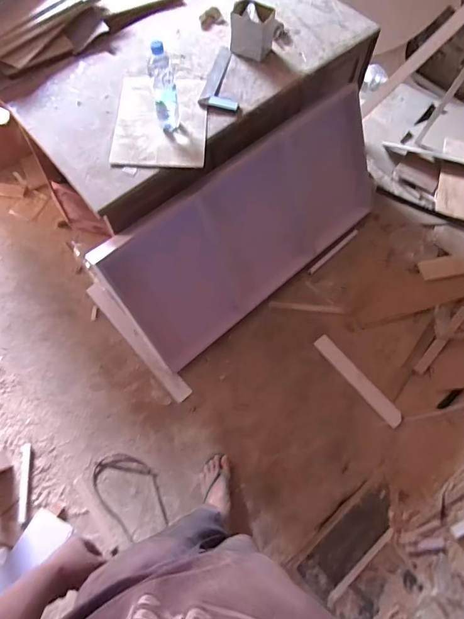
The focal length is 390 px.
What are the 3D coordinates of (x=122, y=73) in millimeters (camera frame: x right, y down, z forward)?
(-361, -781, 1299)

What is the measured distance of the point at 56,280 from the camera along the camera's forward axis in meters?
1.639

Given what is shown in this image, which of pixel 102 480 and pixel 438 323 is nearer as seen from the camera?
pixel 102 480

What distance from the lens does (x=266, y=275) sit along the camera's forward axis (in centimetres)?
157.8

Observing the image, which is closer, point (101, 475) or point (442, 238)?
point (101, 475)

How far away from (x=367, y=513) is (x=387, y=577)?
0.615ft

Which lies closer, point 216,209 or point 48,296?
point 216,209

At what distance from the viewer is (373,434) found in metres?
1.366

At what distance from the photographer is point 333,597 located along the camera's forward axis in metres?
1.202

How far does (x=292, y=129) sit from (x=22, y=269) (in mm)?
1229

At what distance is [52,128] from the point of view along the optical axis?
1188 millimetres

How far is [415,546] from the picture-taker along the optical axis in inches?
49.96

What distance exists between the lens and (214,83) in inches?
51.41

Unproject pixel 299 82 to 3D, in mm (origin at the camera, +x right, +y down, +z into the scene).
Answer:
(226, -758, 1315)

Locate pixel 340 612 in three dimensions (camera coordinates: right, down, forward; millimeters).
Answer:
(328, 916, 1189)

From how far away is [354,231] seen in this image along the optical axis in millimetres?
1767

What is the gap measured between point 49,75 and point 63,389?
109.1 centimetres

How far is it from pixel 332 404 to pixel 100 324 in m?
0.948

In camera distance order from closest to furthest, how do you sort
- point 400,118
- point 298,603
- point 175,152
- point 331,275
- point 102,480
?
1. point 298,603
2. point 175,152
3. point 102,480
4. point 331,275
5. point 400,118

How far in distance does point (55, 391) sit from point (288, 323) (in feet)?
3.014

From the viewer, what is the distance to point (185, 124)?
1197mm

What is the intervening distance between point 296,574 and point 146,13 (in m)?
2.001

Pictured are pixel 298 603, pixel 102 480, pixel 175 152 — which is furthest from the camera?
pixel 102 480
